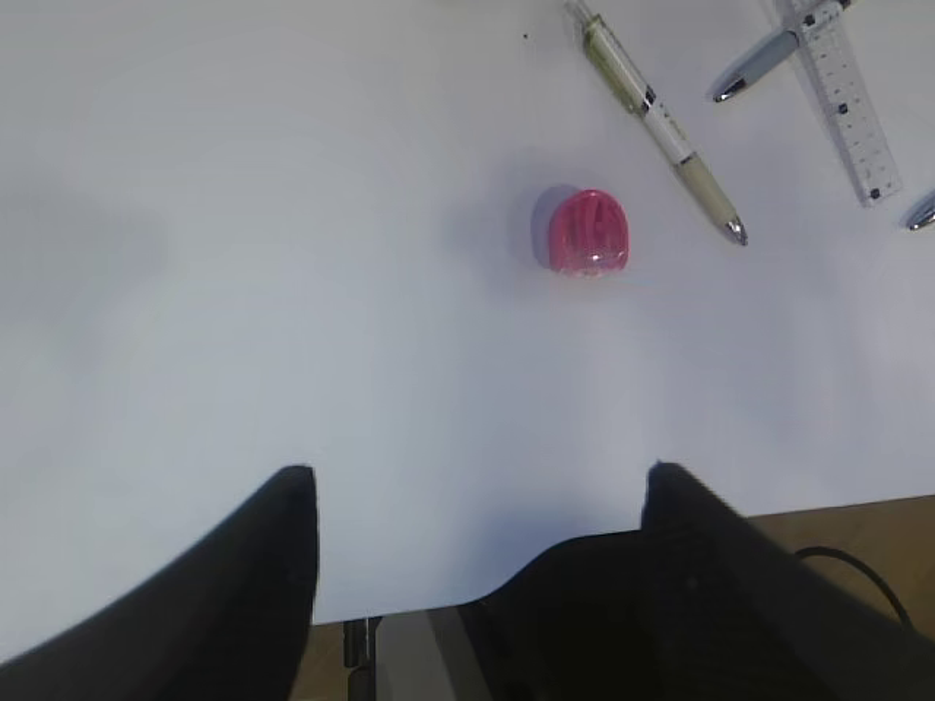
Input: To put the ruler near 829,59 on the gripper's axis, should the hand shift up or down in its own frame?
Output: up
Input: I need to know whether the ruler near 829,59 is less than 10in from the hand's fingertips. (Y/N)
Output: N
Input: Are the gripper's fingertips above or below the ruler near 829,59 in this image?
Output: below
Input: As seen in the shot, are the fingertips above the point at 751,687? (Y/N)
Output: Y
